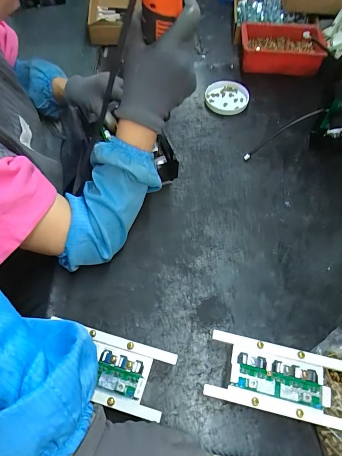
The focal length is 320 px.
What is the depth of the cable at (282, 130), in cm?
63.9
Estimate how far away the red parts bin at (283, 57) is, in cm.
81.9
